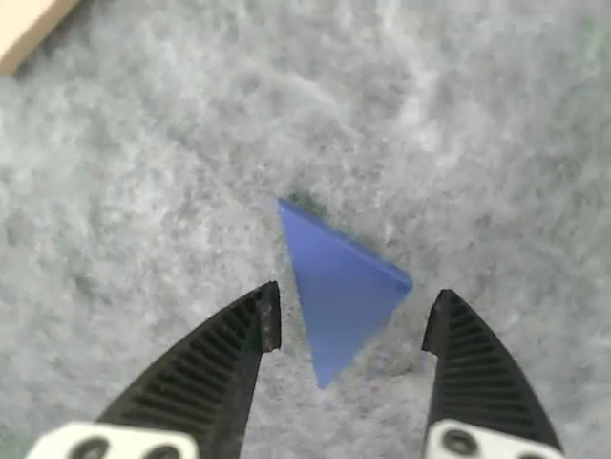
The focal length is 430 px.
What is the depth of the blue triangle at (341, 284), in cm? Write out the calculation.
True span: about 3.1 cm
Edge pixels: (299, 294), (402, 271)
Apparent span = sqrt((402 - 299)^2 + (294 - 271)^2) = 106 px
Distance = focal length * true span / apparent span = 430 * 3.1 / 106 = 12.6 cm
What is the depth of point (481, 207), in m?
0.128
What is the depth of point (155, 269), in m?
0.132
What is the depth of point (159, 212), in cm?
12.5
